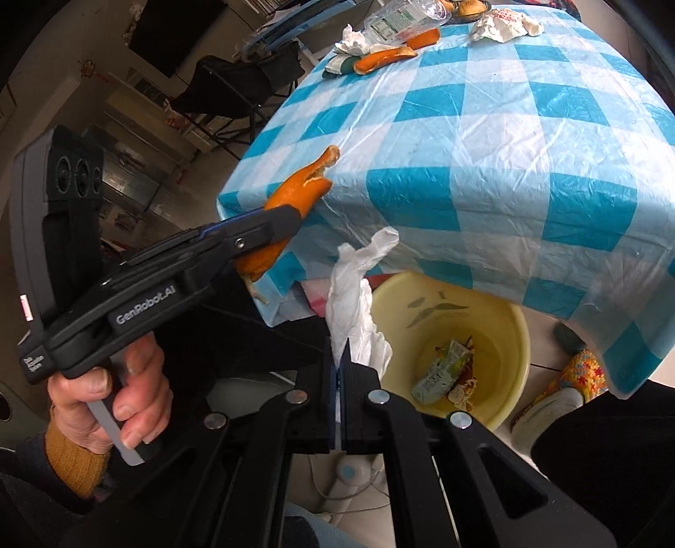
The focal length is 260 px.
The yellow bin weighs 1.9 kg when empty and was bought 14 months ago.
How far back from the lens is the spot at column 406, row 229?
Maybe 17.8 centimetres.

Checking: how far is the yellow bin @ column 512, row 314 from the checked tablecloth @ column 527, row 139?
My estimate is 18.6 centimetres.

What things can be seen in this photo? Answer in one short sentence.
There is a table with a blue and white checked cover, a yellow bin with rubbish in it, white tissues, orange pieces, a clear container, a dark chair and a hand holding a black gripper.

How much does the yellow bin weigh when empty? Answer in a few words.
1.9 kg

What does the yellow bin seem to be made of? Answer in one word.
Plastic

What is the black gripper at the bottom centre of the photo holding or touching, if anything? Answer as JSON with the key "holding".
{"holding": "white crumpled tissue"}

